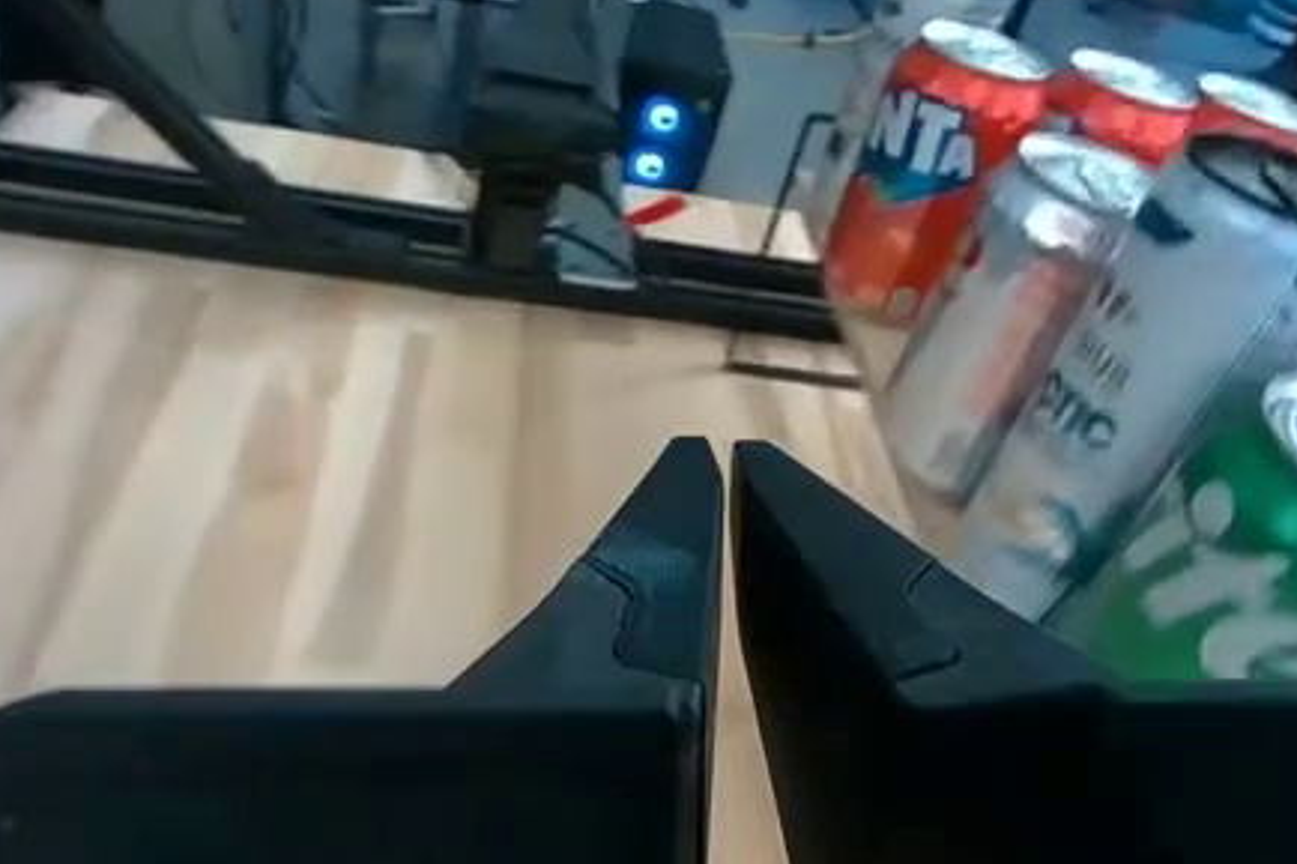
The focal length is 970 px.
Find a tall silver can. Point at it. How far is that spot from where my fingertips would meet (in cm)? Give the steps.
Where the fingertips would meet: pixel (743, 486), depth ≈ 10.9 cm
Tall silver can: pixel (1065, 192), depth ≈ 29.1 cm
Forward = object depth − fingertip depth = 29.1 − 10.9 = 18.2 cm
Right of the fingertips ≈ 11.5 cm
Down from the fingertips ≈ -5.7 cm
Distance = √(forward² + right² + down²) = √(18.2² + 11.5² + (-5.7)²) = 22.3 cm
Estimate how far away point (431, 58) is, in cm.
257.2
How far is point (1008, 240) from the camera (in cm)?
30.2
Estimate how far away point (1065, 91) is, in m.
0.405
